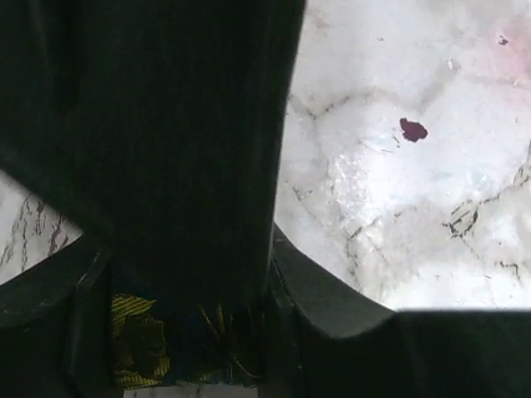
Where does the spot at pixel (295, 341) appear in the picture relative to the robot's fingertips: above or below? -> The spot at pixel (295, 341) appears below the robot's fingertips in the picture.
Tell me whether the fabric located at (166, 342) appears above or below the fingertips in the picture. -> In the picture, the fabric located at (166, 342) is below the fingertips.
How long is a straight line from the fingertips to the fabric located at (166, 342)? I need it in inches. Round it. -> 2 inches in a straight line.
